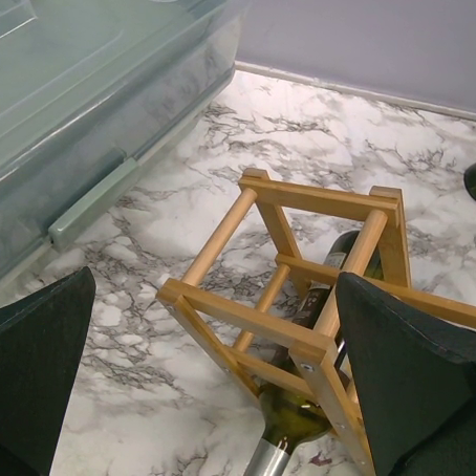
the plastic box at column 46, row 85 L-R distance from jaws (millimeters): left 106
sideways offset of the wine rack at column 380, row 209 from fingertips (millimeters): right 104
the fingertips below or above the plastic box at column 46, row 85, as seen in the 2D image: below
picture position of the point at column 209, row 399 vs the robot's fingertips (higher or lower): lower
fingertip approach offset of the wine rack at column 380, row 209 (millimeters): 103
